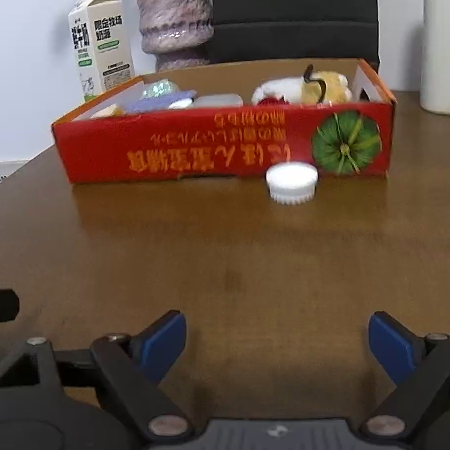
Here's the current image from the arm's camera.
[request] One person says the white flask is left of the white ribbed cap at x=291, y=181 in the camera view; another says right. Which word did the mistaken person use: right or left?
[reply] left
[request] To move the white flask onto the spot of the white ribbed cap at x=291, y=181 by the shortest path, which way does it go in the image, left or right?
[reply] left
[request] To keep a napkin apart from the plush toy, which side of the photo, left or right, should it be placed on?
[reply] left
[request] If the gripper always grabs whichever remaining object is closest to the camera, would it grab the white flask later than the white ribbed cap at x=291, y=181?
[reply] yes
[request] To tow the plush toy further from the centre of the photo, which side of it should the rope be tied to, right or left?
[reply] right
[request] If a cord tied at the lens exactly reached the white flask, would it be too short for the white ribbed cap at x=291, y=181?
[reply] no
